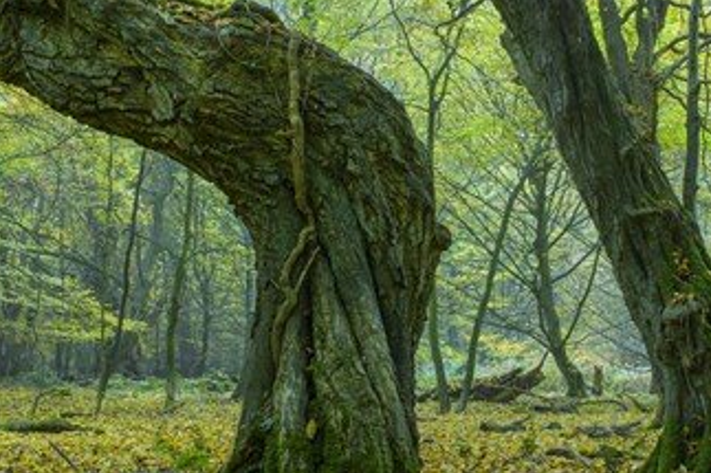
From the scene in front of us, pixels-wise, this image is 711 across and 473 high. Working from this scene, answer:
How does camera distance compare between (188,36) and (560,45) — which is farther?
(560,45)

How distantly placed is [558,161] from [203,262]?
1165 centimetres

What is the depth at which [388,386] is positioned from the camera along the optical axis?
296 cm

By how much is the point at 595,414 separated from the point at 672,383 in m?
5.69

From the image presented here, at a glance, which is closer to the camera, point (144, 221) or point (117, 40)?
point (117, 40)

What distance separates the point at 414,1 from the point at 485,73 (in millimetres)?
1495

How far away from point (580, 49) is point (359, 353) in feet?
11.0

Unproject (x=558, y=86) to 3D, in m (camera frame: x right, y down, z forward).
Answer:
(1.34, -0.99, 5.63)

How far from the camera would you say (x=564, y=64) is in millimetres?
5565

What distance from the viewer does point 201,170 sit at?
328 centimetres

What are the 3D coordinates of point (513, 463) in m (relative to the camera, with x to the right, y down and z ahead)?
(1.11, 1.57, 6.12)

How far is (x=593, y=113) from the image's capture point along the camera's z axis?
5616 millimetres

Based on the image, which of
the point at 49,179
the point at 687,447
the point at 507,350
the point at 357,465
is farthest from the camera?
the point at 49,179

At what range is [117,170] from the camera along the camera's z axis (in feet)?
49.9

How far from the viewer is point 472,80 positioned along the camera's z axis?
13.4 m

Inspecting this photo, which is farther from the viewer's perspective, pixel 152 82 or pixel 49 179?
pixel 49 179

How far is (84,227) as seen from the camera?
72.9 feet

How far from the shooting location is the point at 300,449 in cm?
284

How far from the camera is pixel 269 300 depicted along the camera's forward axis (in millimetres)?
3205

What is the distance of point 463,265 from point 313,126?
15.2 metres

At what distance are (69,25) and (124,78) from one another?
341 millimetres

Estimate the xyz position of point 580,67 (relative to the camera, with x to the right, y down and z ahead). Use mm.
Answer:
(1471, -1111, 5568)

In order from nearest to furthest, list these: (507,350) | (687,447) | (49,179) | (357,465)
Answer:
(357,465)
(687,447)
(507,350)
(49,179)
